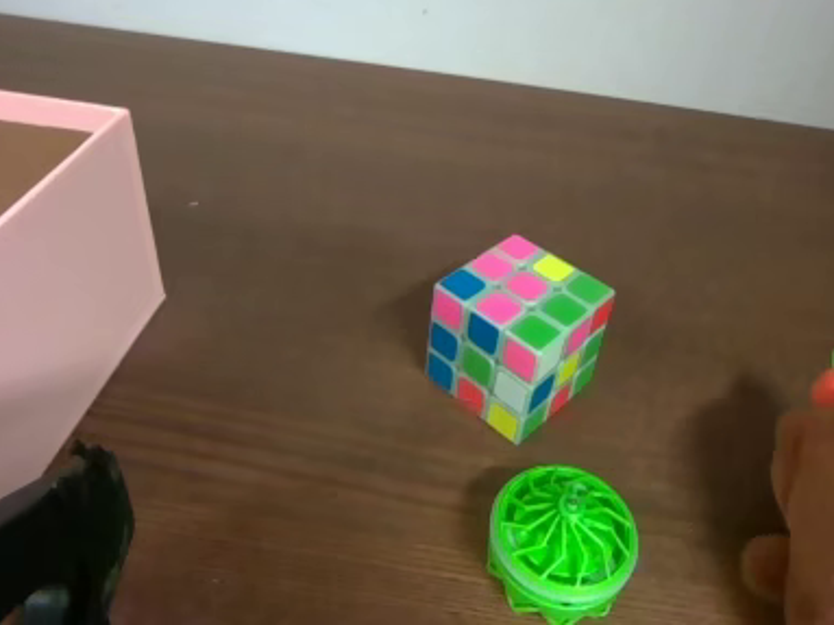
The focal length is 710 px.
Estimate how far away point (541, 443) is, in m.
0.302
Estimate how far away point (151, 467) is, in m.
0.272
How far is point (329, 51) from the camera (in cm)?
60.8
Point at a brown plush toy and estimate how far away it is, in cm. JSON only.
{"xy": [804, 567], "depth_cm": 23.1}
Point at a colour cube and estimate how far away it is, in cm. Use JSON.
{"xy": [523, 310], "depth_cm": 28.6}
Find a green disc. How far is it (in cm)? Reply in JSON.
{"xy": [560, 560], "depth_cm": 23.2}
